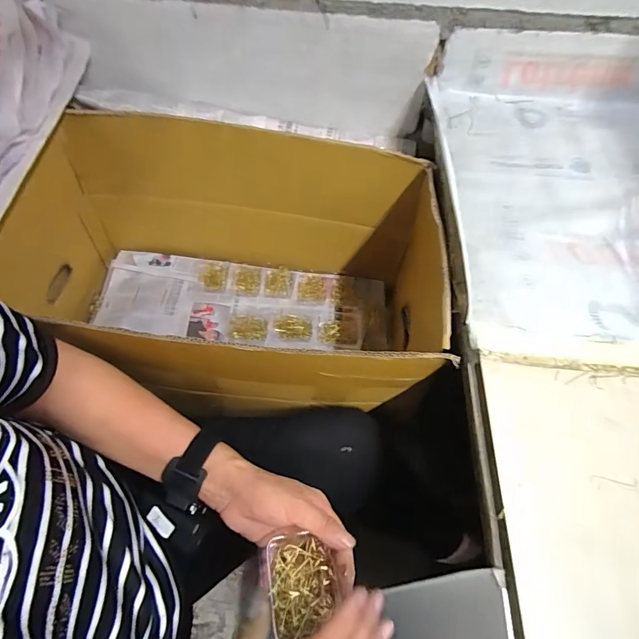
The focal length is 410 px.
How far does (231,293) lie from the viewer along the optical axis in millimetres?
824

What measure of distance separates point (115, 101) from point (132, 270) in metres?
0.299

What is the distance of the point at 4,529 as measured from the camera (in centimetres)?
23.1

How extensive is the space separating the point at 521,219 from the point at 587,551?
0.375 meters

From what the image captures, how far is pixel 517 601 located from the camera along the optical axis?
318 millimetres

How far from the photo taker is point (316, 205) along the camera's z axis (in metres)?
0.739

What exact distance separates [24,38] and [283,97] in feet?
1.225

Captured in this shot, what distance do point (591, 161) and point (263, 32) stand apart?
53.3 centimetres

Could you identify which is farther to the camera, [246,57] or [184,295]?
[184,295]

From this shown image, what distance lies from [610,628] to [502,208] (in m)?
0.447

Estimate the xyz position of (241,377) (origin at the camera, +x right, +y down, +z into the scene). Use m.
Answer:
(-0.093, 0.070, 0.499)

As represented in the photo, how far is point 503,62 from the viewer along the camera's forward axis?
653mm

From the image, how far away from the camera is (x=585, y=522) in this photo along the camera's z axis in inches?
13.69

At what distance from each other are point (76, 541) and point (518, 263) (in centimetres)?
50.1

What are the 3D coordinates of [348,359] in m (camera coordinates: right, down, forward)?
(0.031, 0.043, 0.443)

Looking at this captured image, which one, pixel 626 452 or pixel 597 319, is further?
pixel 597 319

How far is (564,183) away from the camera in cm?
57.7

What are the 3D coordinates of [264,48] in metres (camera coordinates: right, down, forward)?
(-0.088, -0.434, 0.662)

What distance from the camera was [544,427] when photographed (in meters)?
0.390

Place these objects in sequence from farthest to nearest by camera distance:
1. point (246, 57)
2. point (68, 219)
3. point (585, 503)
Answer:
point (68, 219), point (246, 57), point (585, 503)

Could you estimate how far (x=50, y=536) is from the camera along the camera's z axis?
25.8 cm

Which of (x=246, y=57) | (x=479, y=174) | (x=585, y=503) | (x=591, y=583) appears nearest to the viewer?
(x=591, y=583)

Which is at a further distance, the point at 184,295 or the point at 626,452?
the point at 184,295
